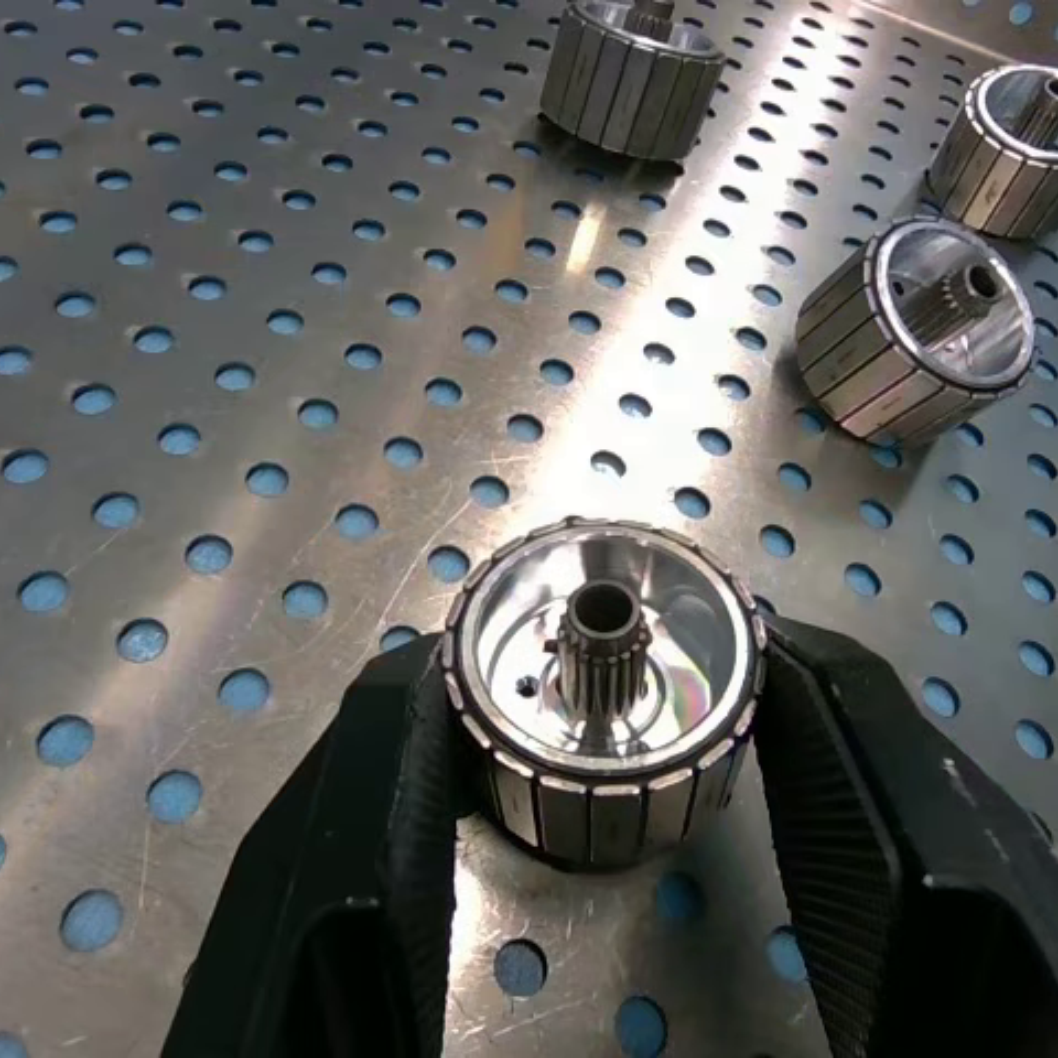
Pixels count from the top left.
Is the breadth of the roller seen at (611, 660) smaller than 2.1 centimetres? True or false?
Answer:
false
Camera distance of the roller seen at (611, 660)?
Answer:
9.5 centimetres
